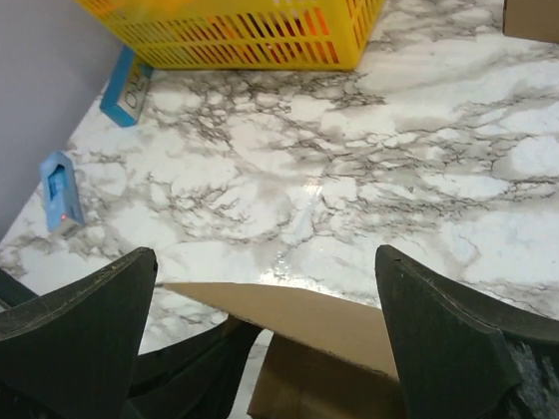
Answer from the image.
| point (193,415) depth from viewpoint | 23.1 cm |
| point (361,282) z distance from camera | 36.9 cm |
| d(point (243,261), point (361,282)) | 13.4 cm |
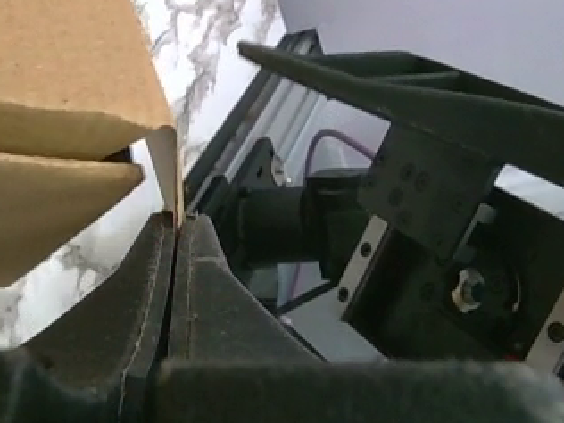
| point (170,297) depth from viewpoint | 9.8 cm |
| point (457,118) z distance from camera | 21.0 cm |
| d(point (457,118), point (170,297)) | 13.6 cm |
